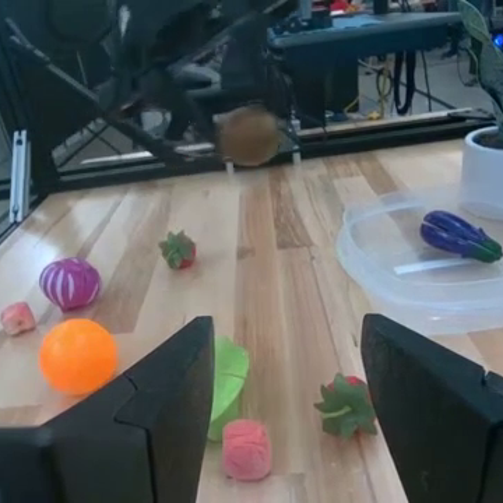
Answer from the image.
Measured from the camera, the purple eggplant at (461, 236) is 15.6 inches away.
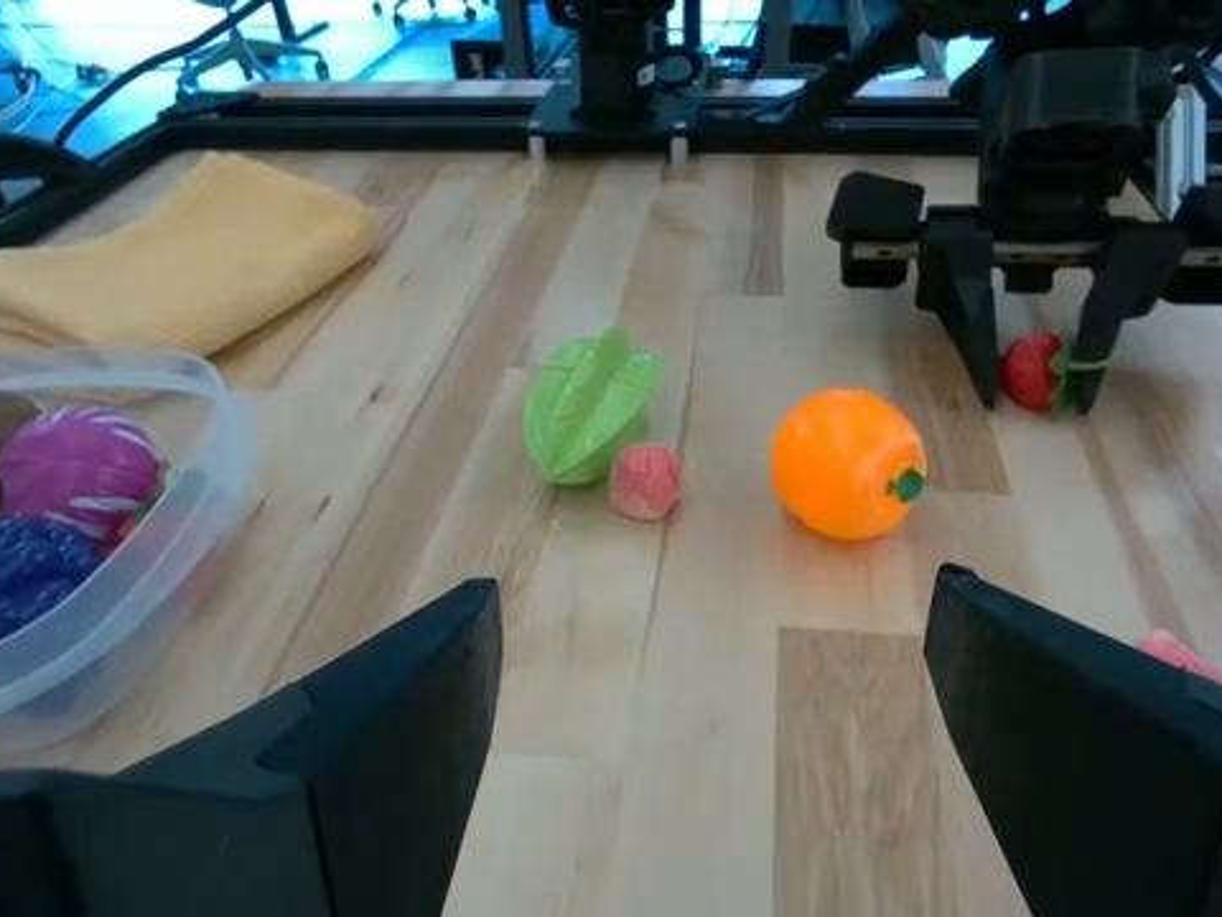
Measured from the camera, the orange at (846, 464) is 11.3 inches away.
